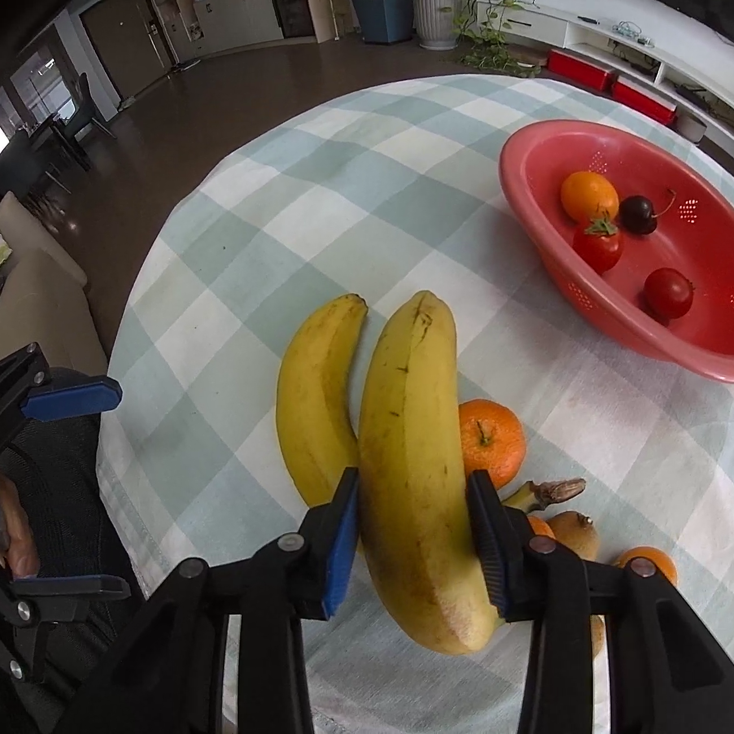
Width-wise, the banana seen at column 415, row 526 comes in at 3.3 centimeters.
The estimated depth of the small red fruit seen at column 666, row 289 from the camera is 15.5 centimeters.
